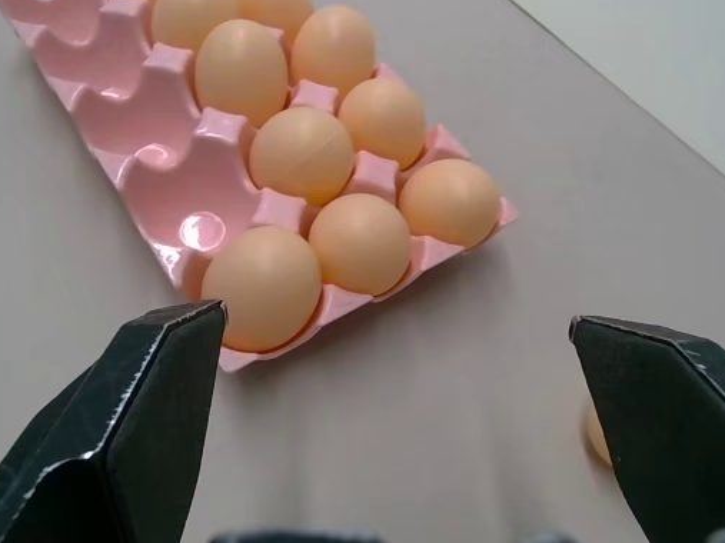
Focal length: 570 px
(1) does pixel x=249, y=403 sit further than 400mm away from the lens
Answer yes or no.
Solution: no
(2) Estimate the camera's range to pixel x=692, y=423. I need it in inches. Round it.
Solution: 3in
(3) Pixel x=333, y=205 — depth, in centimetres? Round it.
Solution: 21cm
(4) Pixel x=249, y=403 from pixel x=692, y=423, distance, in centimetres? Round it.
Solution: 15cm
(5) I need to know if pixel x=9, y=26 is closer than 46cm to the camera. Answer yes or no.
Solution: yes
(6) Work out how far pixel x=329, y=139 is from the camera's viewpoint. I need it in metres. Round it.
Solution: 0.22m
